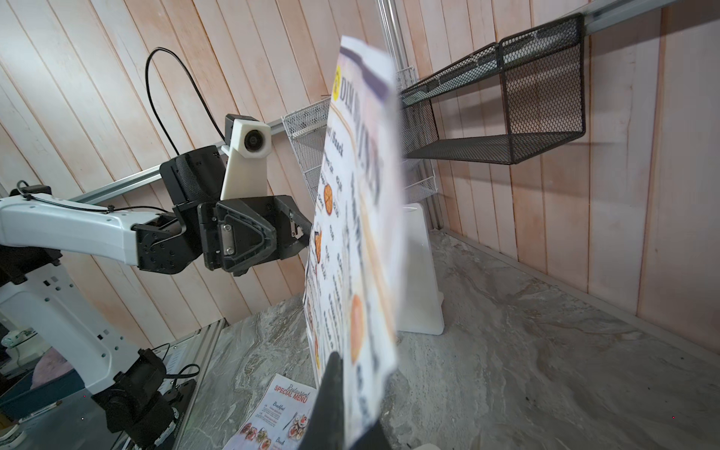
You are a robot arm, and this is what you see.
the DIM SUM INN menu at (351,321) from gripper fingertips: 24 millimeters
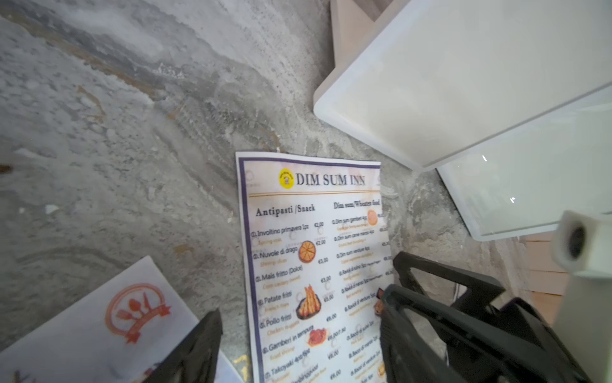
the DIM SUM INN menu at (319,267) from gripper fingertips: 63 millimeters
